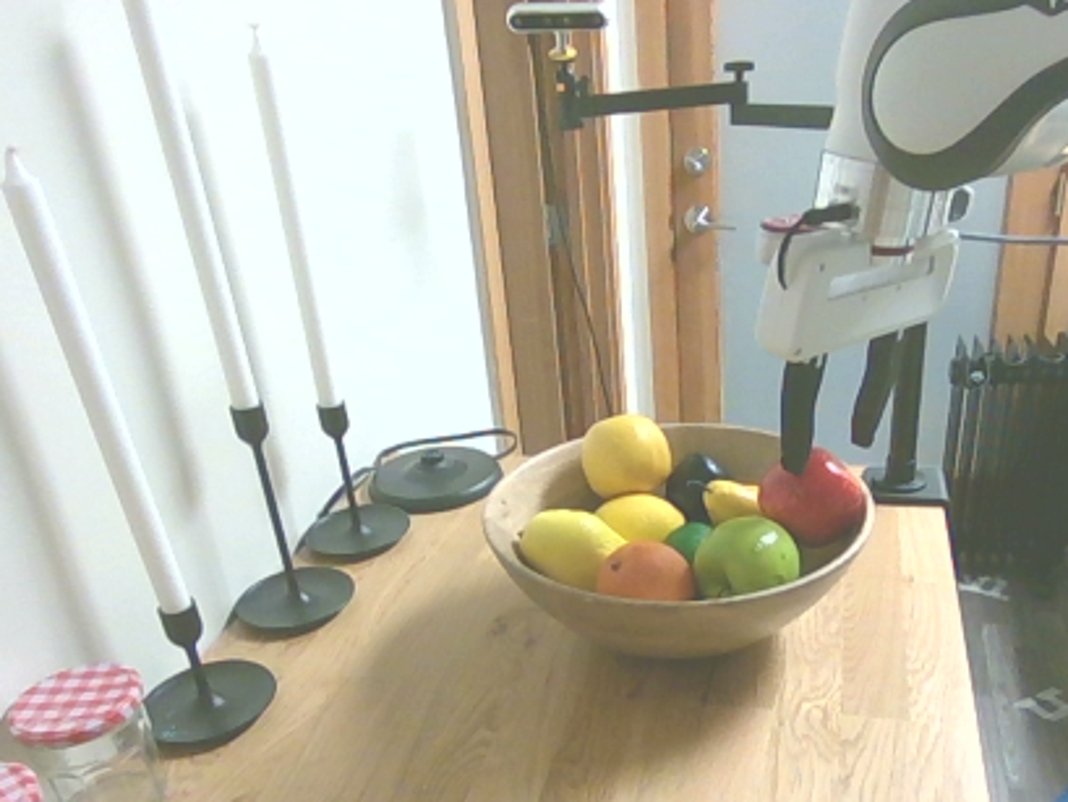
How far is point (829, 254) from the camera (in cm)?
66.3
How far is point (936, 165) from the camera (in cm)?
55.1
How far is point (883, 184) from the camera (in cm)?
66.4
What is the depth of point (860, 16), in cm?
63.7
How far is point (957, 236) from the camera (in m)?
0.76
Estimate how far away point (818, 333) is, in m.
0.69
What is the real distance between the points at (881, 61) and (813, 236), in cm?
13.2
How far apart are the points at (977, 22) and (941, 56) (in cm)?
2.2
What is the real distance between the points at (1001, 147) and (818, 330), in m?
0.18
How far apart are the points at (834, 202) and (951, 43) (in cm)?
16.8
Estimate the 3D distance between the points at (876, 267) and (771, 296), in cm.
9.1
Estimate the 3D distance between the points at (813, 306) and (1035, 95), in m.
0.19
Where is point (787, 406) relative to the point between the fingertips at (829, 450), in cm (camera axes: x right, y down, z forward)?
-4.2, -2.7, -5.3
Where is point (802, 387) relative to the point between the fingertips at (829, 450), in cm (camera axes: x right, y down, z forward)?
-3.4, -3.7, -7.2
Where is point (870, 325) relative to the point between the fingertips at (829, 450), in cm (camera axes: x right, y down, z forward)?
1.5, -8.3, -6.7
